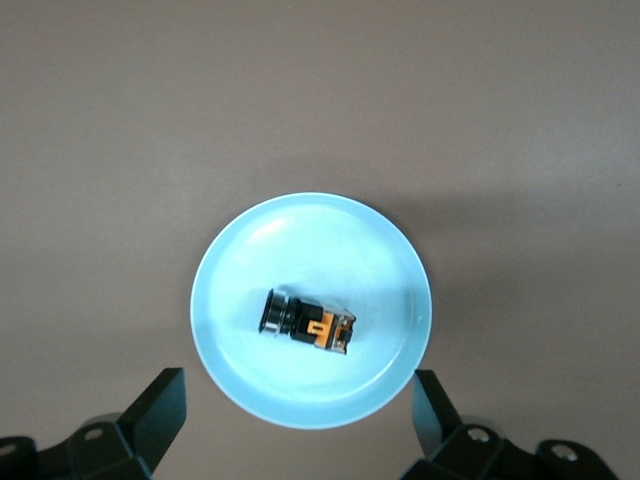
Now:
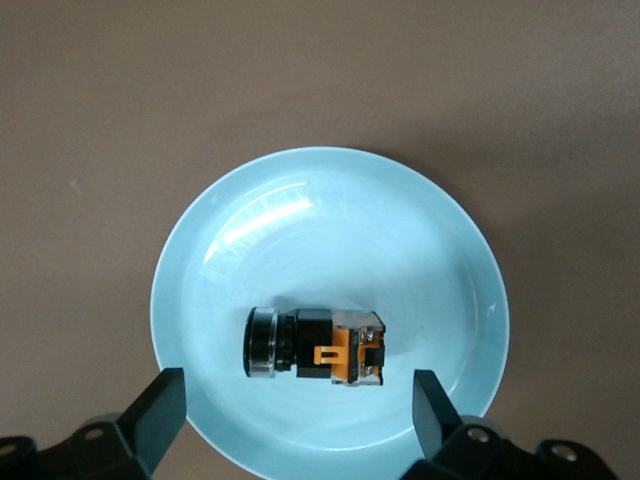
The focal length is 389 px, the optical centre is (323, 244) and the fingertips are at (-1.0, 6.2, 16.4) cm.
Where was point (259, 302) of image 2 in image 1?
[272, 286]
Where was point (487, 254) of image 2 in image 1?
[426, 286]
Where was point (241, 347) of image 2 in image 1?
[261, 313]
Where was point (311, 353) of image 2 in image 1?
[306, 324]
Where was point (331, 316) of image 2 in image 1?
[321, 304]
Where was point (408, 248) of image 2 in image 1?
[377, 272]
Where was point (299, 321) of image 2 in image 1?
[301, 303]
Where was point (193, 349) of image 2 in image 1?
[217, 309]
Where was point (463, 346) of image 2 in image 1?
[398, 341]
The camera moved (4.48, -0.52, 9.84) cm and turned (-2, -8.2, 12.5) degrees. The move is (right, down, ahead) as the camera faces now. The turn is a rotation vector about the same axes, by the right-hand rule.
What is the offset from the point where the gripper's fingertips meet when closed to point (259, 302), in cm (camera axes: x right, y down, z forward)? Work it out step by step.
Match in image 1: (272, 286)
Lens distortion: small
Without the rotation = (272, 286) rotated by (2, 8.2, -12.5) degrees = (336, 276)
Parallax in x = 336 − 259 = 77 px
Pixels from centre = 336 − 323 = 13 px
Depth = (focal length × move right − pixels from centre × move ahead) / parallax = (389 × 4.48 − 13 × 9.84) / 77 = (1742.72 − 127.92) / 77 = 1614.8 / 77 = 21.0 cm
Right of the camera = (x − centre x) × depth / focal length = (259 − 323) × 21.0 / 389 = -3.5 cm
Down from the camera = (y − centre y) × depth / focal length = (302 − 244) × 21.0 / 389 = 3.1 cm
Offset = (right, down, depth) − fingertips = (-3.5, 3.1, 21.0) − (-1.0, 6.2, 16.4) = (-2.5, -3.1, 4.6) cm
Between the fingers? no
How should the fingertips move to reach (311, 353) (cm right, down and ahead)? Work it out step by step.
Match in image 1: (306, 324)
Lens distortion: small
Without the rotation = (306, 324) rotated by (2, 8.2, -12.5) degrees = (378, 306)
Parallax in x = 378 − 311 = 67 px
Pixels from centre = 378 − 323 = 55 px
Depth = (focal length × move right − pixels from centre × move ahead) / parallax = (389 × 4.48 − 55 × 9.84) / 67 = (1742.72 − 541.2) / 67 = 1201.52 / 67 = 17.9 cm
Right of the camera = (x − centre x) × depth / focal length = (311 − 323) × 17.9 / 389 = -0.6 cm
Down from the camera = (y − centre y) × depth / focal length = (353 − 244) × 17.9 / 389 = 5.0 cm
Offset = (right, down, depth) − fingertips = (-0.6, 5.0, 17.9) − (-1.0, 6.2, 16.4) = (0.4, -1.2, 1.5) cm
Between the fingers? no
